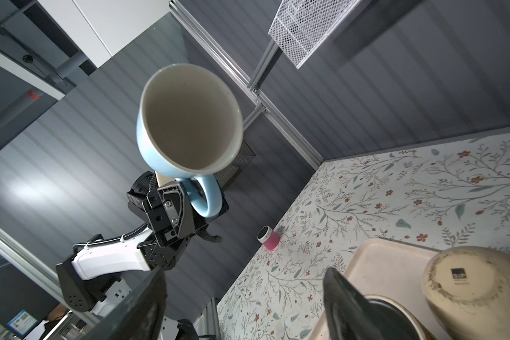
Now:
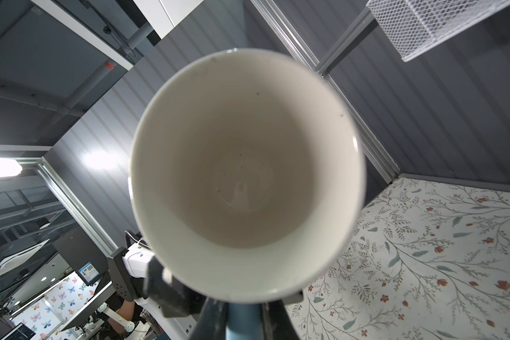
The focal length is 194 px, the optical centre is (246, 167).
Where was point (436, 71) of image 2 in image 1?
[323, 79]
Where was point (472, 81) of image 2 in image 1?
[342, 83]
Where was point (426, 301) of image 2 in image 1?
[342, 233]
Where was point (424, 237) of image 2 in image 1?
[338, 196]
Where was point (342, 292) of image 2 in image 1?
[291, 254]
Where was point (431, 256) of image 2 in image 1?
[343, 206]
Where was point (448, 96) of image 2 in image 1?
[334, 95]
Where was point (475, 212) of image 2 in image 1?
[364, 170]
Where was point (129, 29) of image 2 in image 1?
[58, 58]
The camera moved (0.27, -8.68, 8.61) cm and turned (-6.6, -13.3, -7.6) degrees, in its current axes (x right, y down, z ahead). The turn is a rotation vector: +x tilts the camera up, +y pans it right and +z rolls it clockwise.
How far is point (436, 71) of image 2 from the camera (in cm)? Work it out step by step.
Match in image 1: (323, 79)
Lens distortion: small, but non-square pixels can throw off triangulation
Depth by eye ~ 40.1 cm
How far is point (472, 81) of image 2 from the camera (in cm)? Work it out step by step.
Match in image 1: (342, 83)
Lens distortion: small, but non-square pixels can throw off triangulation
Depth by eye ~ 36.1 cm
